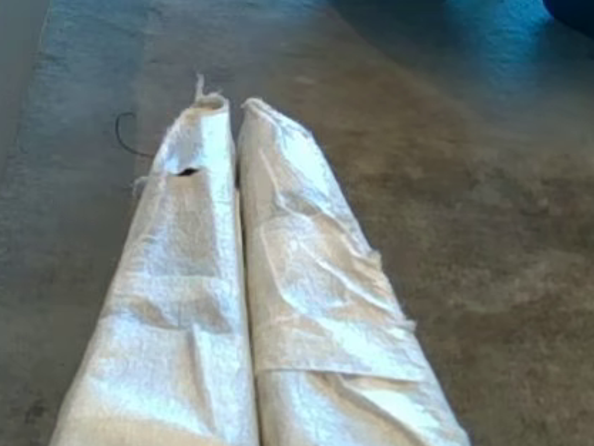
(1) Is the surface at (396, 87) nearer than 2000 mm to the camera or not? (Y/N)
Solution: Y
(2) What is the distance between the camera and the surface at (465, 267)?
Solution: 1097 mm
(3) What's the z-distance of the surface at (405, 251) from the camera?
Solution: 1096 mm
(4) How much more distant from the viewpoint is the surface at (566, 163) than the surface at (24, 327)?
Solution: 367 mm
